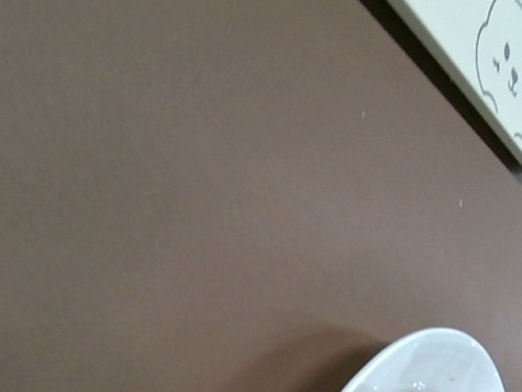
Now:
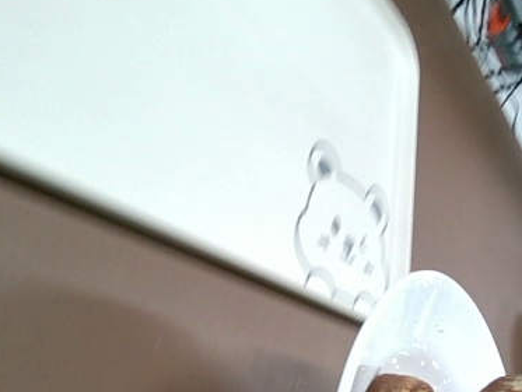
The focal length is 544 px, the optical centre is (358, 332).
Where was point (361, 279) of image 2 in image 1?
[521, 115]
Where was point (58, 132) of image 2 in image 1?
out of view
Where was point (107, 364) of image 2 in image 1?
[325, 117]
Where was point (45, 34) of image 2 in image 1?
out of view
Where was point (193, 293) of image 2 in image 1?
[393, 73]
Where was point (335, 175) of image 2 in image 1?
out of view
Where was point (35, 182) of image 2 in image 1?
out of view
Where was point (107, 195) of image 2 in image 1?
out of view
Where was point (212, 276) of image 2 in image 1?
[408, 62]
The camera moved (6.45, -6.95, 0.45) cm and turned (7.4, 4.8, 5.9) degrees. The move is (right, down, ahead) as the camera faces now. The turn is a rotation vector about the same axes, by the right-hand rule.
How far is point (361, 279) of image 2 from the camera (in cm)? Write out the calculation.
Same point in image 1: (521, 115)
Lens distortion: small
Without the rotation = (521, 115) rotated by (-7.4, -4.8, -5.9) degrees = (449, 184)
Disparity in y = 184 − 279 = -95 px
Pixels from centre = 184 − 332 = -148 px
Depth = (focal length × move down − pixels from centre × move ahead) ÷ disparity = (544 × (-6.95) − (-148) × 0.45) ÷ (-95) = (-3780.8 − (-66.6)) ÷ (-95) = -3714.2 ÷ (-95) = 39.1 cm
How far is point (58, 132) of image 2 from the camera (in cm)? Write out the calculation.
Same point in image 1: out of view, so can't triangulate
Estimated depth ≈ 20.9 cm
